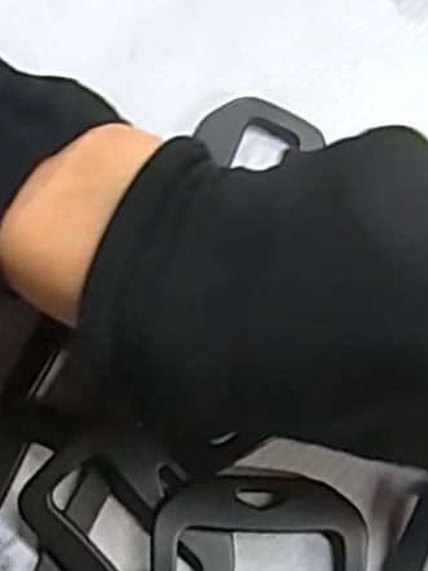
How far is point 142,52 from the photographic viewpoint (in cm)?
29.2

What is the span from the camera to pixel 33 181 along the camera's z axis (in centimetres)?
19.9

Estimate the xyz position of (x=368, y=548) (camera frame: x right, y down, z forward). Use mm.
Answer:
(45, 76, 242)

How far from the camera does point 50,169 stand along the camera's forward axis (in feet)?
0.658

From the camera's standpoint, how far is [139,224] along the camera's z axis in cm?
18.9

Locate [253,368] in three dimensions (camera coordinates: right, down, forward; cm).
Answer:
(0.8, 1.8, 17.9)

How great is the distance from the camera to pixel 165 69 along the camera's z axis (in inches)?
11.39

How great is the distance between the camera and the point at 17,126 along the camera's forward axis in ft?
0.668

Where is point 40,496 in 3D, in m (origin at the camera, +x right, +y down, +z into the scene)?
(-0.048, 0.059, 0.242)

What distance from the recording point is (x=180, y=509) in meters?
0.240

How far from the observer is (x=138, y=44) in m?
0.293

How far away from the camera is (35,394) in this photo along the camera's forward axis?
10.19 inches
